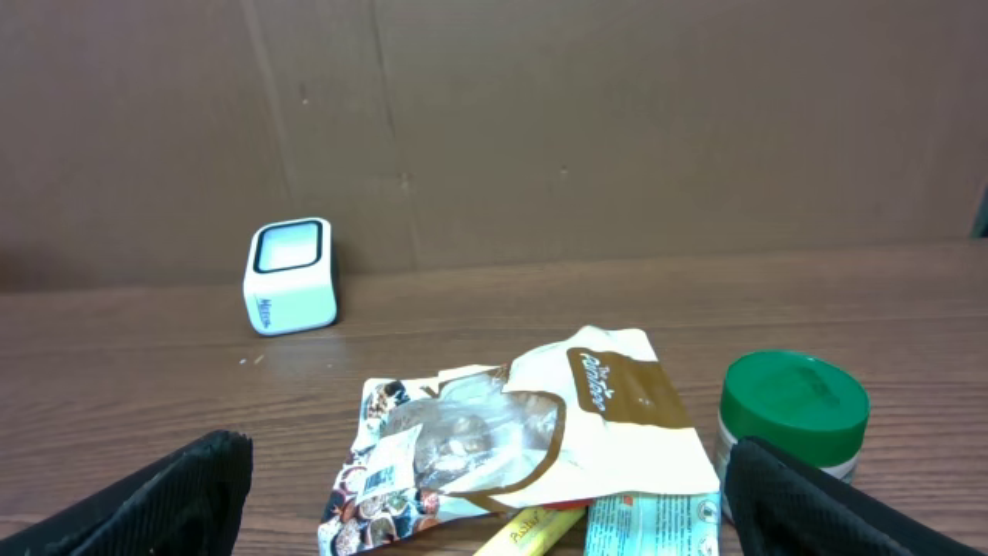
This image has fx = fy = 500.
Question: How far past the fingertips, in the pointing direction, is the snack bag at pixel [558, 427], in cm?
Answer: Approx. 14.3 centimetres.

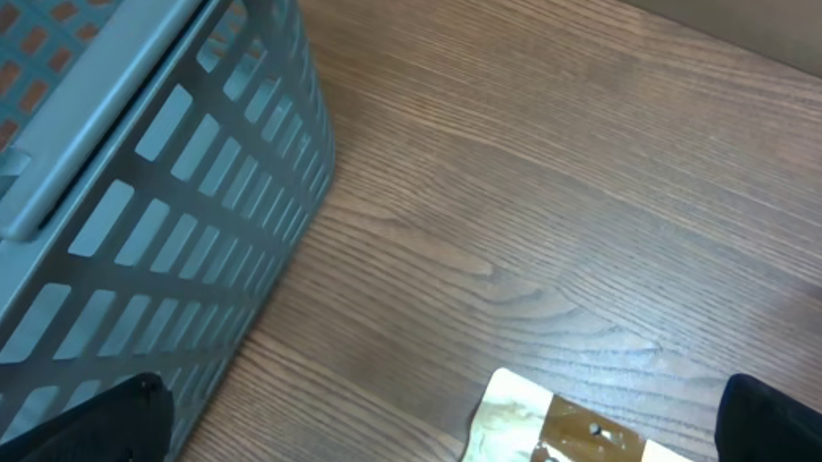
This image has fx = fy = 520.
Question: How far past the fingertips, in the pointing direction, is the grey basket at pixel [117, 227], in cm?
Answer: Approx. 7.4 centimetres.

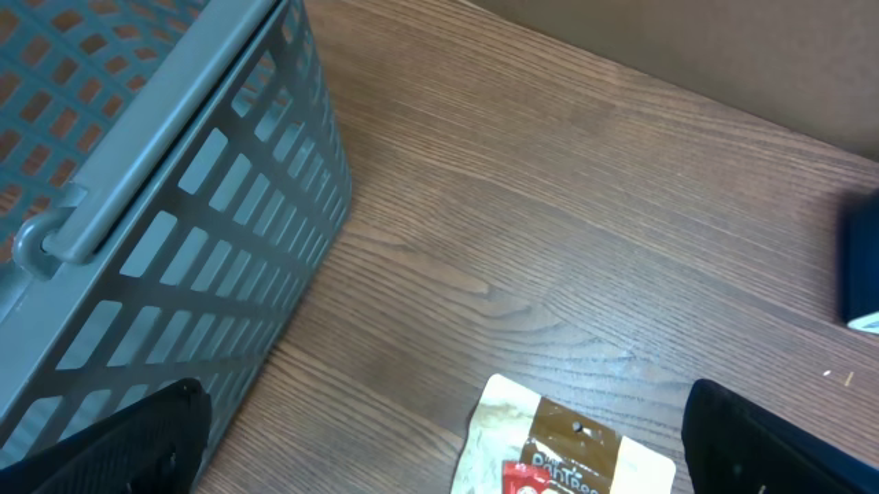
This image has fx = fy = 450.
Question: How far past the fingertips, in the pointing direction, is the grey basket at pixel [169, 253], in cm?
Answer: Approx. 7.7 centimetres.

